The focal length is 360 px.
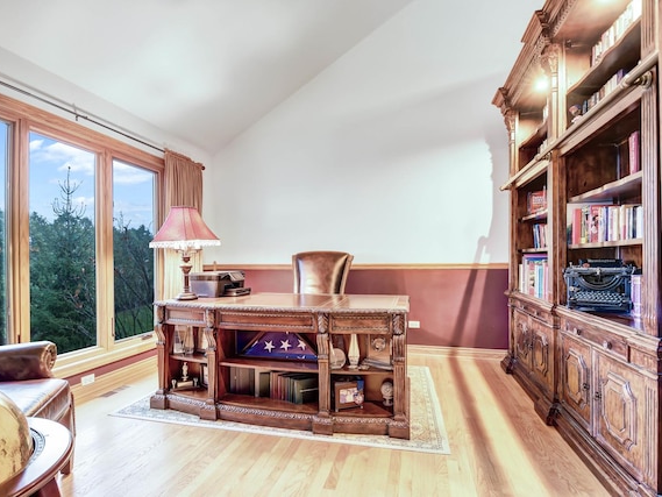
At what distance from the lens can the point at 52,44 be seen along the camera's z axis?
2206 millimetres

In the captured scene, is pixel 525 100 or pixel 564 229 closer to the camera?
pixel 564 229

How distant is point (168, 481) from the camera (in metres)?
1.65

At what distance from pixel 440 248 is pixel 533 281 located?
3.55ft

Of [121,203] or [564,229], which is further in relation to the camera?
[121,203]

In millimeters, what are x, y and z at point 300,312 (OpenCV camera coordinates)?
(-181, 375, 2100)

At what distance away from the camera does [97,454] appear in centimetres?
187

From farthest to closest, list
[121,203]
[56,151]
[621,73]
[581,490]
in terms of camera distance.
[121,203] > [56,151] > [621,73] > [581,490]

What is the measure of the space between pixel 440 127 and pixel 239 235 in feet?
8.49

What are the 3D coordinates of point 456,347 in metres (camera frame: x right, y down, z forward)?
(1.28, 1.02, 3.74)

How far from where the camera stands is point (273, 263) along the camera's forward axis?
4.26m

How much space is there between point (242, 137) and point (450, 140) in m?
2.40

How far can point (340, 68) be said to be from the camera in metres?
4.04

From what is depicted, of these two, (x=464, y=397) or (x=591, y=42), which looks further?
(x=464, y=397)

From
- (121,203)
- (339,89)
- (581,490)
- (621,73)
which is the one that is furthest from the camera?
(339,89)

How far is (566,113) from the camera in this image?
2271mm

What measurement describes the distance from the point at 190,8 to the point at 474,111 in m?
2.75

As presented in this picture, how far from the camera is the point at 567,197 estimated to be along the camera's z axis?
2.26 m

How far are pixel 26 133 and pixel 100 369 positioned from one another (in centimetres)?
182

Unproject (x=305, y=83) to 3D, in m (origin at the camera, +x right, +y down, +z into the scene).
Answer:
(-0.30, -1.90, 4.12)

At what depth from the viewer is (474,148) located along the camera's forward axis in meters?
3.71

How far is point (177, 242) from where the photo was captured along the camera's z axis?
2.39 metres

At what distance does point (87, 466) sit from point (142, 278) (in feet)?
6.36
